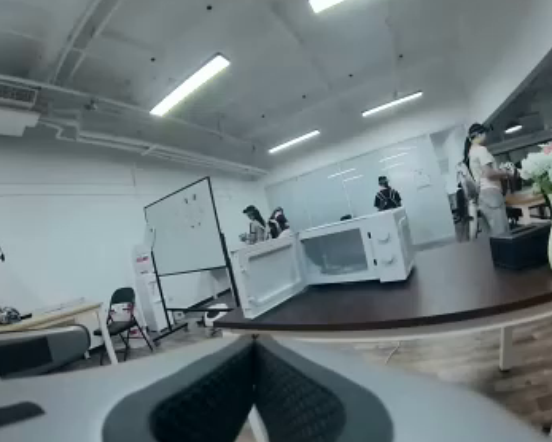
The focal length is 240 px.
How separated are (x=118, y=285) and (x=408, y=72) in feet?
22.820

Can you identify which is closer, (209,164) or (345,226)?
(345,226)

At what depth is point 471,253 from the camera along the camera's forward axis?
2.805ft

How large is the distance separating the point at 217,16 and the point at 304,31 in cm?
137.3

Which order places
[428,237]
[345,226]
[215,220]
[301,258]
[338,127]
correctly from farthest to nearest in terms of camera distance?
[338,127] > [428,237] > [215,220] > [301,258] > [345,226]

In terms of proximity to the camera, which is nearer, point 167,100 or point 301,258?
point 301,258

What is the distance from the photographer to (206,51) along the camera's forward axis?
296.8 centimetres

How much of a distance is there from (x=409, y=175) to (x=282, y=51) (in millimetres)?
3751

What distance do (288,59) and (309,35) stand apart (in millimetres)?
584

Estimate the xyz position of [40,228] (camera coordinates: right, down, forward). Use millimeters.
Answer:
(-2995, 99, 2267)

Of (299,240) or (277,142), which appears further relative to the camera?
(277,142)

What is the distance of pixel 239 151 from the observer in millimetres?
5780

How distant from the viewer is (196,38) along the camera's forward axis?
8.752 feet

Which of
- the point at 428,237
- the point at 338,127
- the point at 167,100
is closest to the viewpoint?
the point at 167,100

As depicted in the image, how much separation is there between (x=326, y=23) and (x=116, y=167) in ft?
13.009

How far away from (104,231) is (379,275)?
3611 mm

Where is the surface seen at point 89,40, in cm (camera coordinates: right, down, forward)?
(-196.3, -196.2, 177.3)

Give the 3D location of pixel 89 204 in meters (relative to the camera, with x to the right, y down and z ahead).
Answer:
(-2.691, -0.241, 2.907)

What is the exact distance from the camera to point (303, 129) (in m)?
6.043

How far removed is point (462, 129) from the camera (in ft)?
14.949

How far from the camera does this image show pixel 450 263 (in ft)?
2.724

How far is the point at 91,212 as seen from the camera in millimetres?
2906

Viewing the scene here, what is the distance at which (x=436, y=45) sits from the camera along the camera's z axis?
366.5 cm
